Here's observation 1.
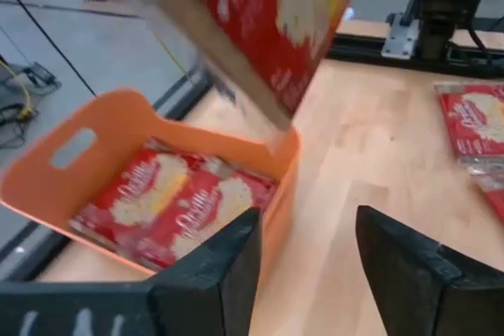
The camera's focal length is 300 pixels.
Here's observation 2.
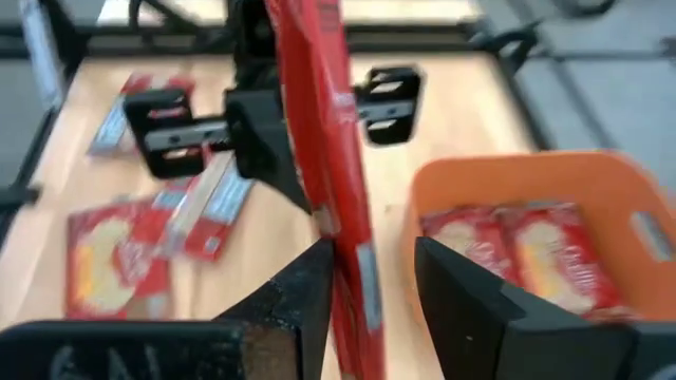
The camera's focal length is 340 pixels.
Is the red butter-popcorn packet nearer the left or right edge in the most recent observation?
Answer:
Left
